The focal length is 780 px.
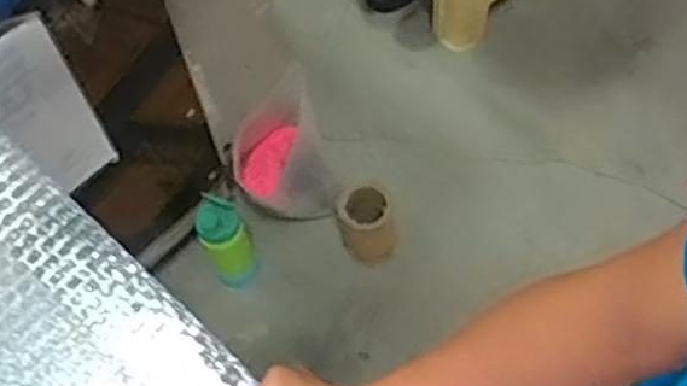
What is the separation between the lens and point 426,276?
4.790 ft

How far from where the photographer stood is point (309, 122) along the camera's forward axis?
1.375 metres

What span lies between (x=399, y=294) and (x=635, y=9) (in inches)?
31.74

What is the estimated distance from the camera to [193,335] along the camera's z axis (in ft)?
1.925

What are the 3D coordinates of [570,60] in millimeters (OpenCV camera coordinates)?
(482, -280, 1603)

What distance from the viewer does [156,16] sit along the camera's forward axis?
3.173 ft

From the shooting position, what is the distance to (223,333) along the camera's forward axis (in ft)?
4.824

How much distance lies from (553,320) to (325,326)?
40.97 inches

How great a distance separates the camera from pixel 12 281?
0.581 metres

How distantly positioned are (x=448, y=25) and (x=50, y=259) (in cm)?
119.3

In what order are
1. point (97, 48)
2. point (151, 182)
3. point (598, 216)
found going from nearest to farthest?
point (97, 48) < point (151, 182) < point (598, 216)

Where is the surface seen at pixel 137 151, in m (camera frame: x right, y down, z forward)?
(-0.281, -0.058, 1.109)

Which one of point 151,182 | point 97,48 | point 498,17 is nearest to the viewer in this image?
point 97,48

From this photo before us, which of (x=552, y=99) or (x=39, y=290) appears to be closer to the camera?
(x=39, y=290)

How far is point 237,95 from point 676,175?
855 millimetres

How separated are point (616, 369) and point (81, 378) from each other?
1.204ft

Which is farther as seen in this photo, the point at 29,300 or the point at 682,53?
the point at 682,53

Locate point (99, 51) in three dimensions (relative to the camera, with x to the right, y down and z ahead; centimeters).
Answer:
(-27.6, -16.3, 92.1)

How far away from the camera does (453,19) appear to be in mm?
1609

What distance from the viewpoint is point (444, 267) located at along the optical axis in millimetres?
1464

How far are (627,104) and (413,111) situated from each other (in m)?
0.443

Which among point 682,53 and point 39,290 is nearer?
point 39,290

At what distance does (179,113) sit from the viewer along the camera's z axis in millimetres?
1139
